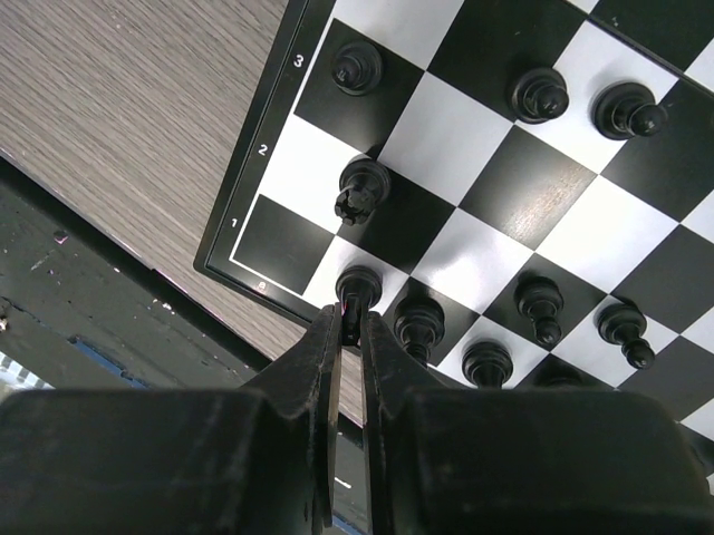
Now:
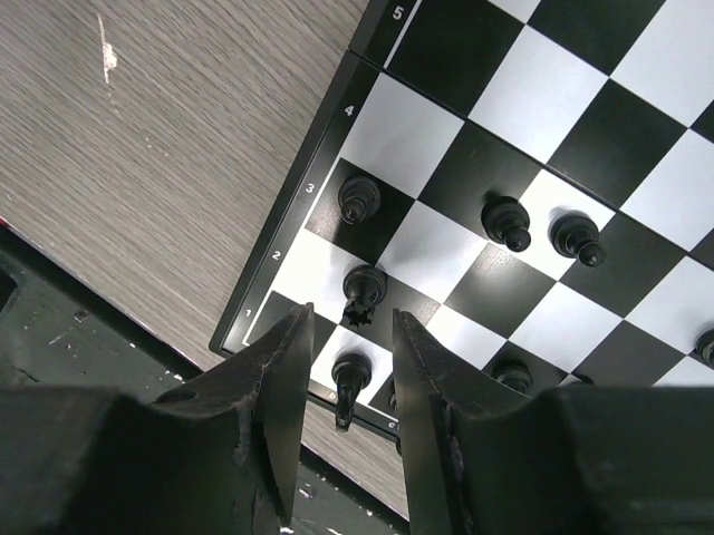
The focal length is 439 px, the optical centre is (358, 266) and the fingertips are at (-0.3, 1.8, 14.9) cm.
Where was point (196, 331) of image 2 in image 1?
[183, 252]
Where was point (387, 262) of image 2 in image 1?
[391, 155]
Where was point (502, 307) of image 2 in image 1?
[529, 210]
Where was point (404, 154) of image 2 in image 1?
[411, 9]
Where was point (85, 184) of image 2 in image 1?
[51, 77]
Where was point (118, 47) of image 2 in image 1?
out of view
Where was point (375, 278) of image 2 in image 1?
[377, 172]
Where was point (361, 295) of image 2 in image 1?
[359, 185]
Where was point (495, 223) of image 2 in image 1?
[523, 97]
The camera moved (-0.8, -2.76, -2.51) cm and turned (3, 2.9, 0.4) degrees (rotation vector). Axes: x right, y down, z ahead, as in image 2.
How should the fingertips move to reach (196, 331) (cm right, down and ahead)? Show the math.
Match in image 1: (183, 252)
Lens distortion: small
Without the rotation = (183, 252) rotated by (-3, -2.9, -0.4) degrees = (157, 276)
Shift in y = 276 - 331 = -55 px
Pixels from centre = 276 - 266 = 10 px
Depth = (focal length * move down - pixels from centre * move ahead) / shift = (439 * (-2.76) - 10 * (-2.51)) / (-55) = (-1211.64 - (-25.1)) / (-55) = -1186.54 / (-55) = 21.6 cm
Right of the camera = (x - centre x) * depth / focal length = (196 - 358) * 21.6 / 439 = -8.0 cm
Down from the camera = (y - centre y) * depth / focal length = (331 - 266) * 21.6 / 439 = 3.2 cm
Offset = (right, down, depth) - fingertips = (-8.0, 3.2, 21.6) - (-0.3, 1.8, 14.9) = (-7.7, 1.4, 6.7) cm
Would the fingertips close on that exact spot? no
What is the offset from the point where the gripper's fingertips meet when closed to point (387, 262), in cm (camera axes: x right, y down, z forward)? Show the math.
Match in image 1: (391, 155)
Lens distortion: small
Without the rotation = (391, 155) rotated by (-3, -2.9, -0.4) degrees = (368, 179)
Shift in y = 179 - 262 = -83 px
Pixels from centre = 179 - 266 = -87 px
Depth = (focal length * move down - pixels from centre * move ahead) / shift = (439 * (-2.76) - (-87) * (-2.51)) / (-83) = (-1211.64 - 218.37) / (-83) = -1430.01 / (-83) = 17.2 cm
Right of the camera = (x - centre x) * depth / focal length = (387 - 358) * 17.2 / 439 = 1.1 cm
Down from the camera = (y - centre y) * depth / focal length = (262 - 266) * 17.2 / 439 = -0.2 cm
Offset = (right, down, depth) - fingertips = (1.1, -0.2, 17.2) - (-0.3, 1.8, 14.9) = (1.4, -2.0, 2.3) cm
Would the fingertips close on that exact spot? no
